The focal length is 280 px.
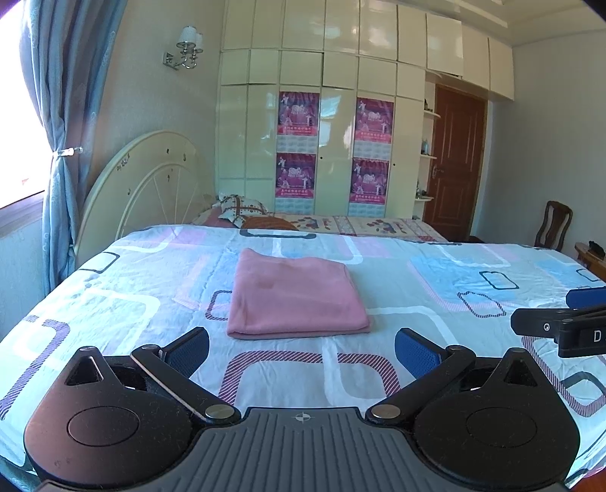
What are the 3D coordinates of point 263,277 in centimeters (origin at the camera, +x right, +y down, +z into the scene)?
(-8.2, 3.0, 56.5)

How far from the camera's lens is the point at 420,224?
227.4cm

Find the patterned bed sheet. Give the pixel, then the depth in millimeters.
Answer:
(416, 287), 650 millimeters

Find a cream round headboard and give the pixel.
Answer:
(144, 189)

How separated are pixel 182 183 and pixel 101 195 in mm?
878

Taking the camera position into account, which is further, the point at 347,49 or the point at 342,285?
the point at 347,49

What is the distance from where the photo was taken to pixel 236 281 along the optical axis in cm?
54.6

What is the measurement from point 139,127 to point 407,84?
250.5cm

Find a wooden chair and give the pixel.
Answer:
(553, 225)

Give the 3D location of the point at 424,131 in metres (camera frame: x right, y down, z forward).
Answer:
(1.432, -1.567, 2.894)

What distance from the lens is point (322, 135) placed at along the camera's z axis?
8.404 ft

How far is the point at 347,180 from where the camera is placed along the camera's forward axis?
2.751 m

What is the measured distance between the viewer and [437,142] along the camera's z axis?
9.974 feet

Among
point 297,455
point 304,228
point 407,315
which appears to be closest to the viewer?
point 297,455

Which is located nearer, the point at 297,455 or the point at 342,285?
the point at 297,455

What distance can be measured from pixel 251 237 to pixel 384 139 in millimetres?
2301

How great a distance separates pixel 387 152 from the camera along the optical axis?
8.727 feet

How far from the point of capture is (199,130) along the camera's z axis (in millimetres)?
2040

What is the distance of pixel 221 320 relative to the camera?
19.31 inches

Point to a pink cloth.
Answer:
(295, 293)

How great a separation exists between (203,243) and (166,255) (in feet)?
0.410
